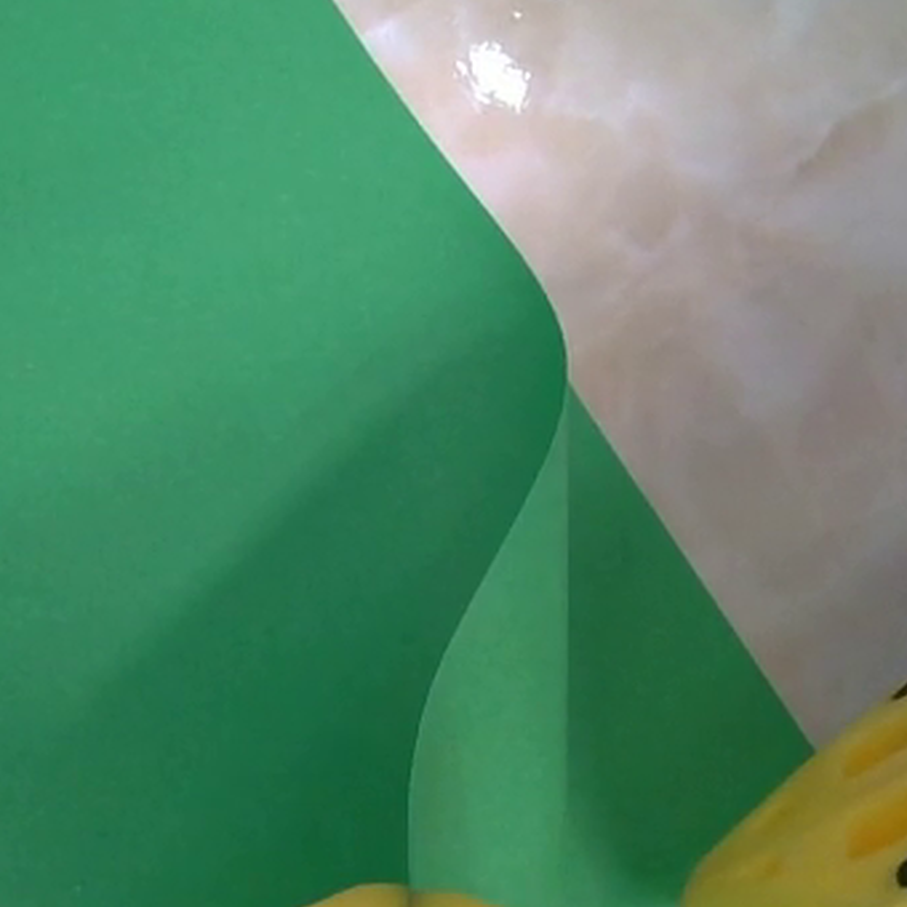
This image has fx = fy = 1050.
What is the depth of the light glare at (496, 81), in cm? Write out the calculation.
Actual span: about 1.0 cm
Endpoints: (467, 52), (522, 107)
Apparent span = sqrt((522 - 467)^2 + (107 - 52)^2) = 78 px
Distance from the camera = focal length * actual span / apparent span = 1050 * 1.0 / 78 = 13.5 cm
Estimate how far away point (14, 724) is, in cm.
11.7
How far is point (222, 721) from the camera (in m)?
0.123
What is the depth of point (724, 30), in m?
0.153
